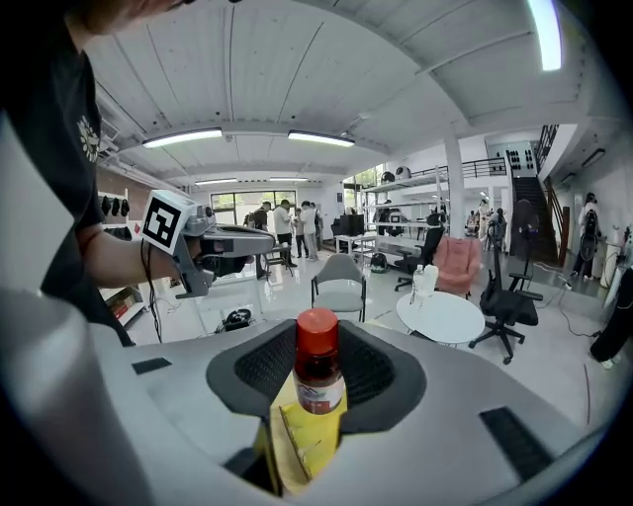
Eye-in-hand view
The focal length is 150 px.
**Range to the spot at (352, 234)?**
Maybe 323 centimetres.

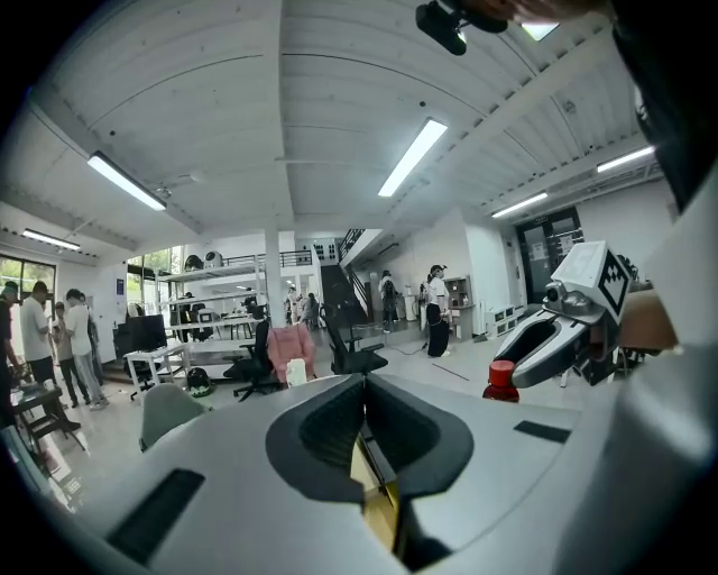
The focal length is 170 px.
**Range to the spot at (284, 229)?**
Maybe 297 centimetres.

